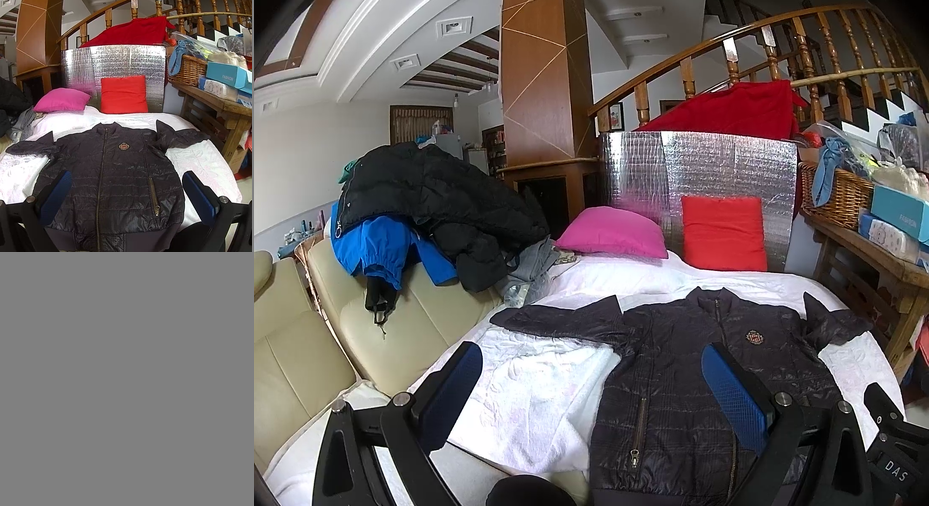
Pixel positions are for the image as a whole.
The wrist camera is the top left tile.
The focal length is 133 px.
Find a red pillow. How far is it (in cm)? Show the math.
Position in the image: (123, 95)
Edges: (101, 96), (146, 93)
Size in pixels = √((146 - 101)² + (96 - 93)²) = 45 px
True size ≈ 40.3 cm
Distance = focal length · true size / size in pixels = 133 · 40.3 / 45 = 119.1 cm
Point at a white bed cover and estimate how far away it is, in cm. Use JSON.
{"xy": [199, 160], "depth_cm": 50.8}
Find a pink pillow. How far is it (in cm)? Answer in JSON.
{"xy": [61, 99], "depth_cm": 84.3}
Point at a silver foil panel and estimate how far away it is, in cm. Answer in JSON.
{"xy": [113, 66], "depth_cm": 114.9}
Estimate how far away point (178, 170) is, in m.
0.470
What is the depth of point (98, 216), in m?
0.303
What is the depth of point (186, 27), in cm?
195.4
